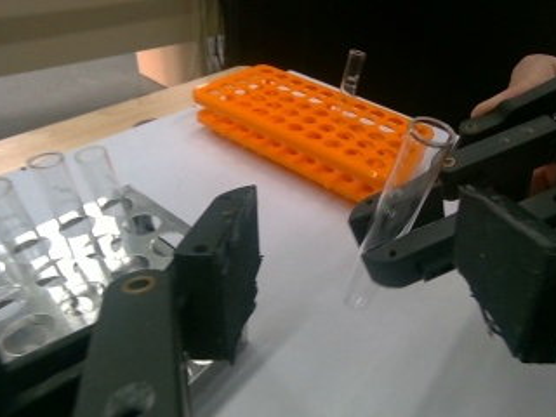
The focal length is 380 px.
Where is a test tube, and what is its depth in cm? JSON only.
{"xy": [428, 139], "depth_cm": 11.9}
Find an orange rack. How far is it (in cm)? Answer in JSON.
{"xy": [324, 132], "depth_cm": 36.5}
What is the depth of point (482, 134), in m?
0.16
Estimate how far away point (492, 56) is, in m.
0.95
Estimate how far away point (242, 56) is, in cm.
141.1
